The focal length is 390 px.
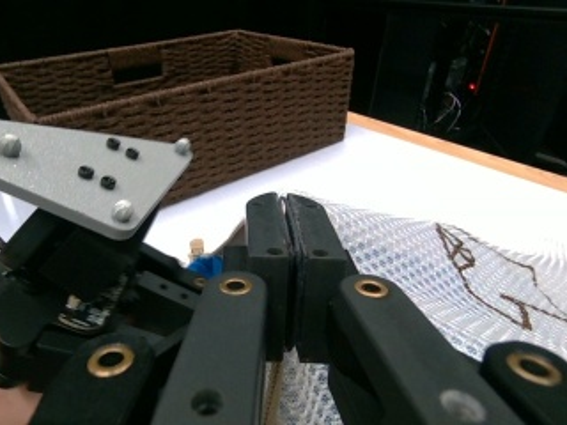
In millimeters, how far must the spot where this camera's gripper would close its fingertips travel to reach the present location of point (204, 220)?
280

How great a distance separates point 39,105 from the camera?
49.8 centimetres

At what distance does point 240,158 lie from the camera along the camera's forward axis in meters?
0.44

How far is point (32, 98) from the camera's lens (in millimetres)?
490

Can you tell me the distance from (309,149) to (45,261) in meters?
0.41

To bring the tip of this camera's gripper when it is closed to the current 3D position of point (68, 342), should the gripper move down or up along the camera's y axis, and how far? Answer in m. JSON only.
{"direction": "down", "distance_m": 0.038}

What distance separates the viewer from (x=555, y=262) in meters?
0.33

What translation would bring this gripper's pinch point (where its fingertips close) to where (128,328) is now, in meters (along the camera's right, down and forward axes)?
(-0.058, 0.038, 0.030)

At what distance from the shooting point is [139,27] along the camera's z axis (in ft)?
3.08

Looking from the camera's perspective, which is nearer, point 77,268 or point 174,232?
point 77,268

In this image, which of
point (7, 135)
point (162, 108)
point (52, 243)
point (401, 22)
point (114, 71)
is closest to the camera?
point (7, 135)

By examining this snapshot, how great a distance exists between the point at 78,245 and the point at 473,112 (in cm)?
186.2

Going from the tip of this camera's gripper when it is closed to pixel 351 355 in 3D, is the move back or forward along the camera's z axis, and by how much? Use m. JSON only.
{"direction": "back", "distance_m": 0.044}

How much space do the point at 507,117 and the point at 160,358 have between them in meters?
1.78

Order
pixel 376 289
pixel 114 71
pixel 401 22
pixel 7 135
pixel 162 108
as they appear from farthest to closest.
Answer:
1. pixel 401 22
2. pixel 114 71
3. pixel 162 108
4. pixel 7 135
5. pixel 376 289

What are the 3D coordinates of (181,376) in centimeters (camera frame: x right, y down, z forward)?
(-1.3, 2.1, 4.9)

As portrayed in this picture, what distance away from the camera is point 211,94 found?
0.38m

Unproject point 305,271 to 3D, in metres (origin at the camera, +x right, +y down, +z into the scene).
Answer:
(0.004, 0.012, 0.079)

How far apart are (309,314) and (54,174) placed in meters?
0.08

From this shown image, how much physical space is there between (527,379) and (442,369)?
1.2cm

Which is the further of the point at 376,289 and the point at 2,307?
the point at 2,307

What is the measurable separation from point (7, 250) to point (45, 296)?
22 mm

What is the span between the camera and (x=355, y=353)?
0.214 ft

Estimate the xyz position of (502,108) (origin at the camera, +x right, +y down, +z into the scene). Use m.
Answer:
(0.845, -0.403, 1.576)

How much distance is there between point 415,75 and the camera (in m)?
1.50

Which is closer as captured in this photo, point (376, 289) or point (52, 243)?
point (376, 289)

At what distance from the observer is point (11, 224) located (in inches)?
14.53
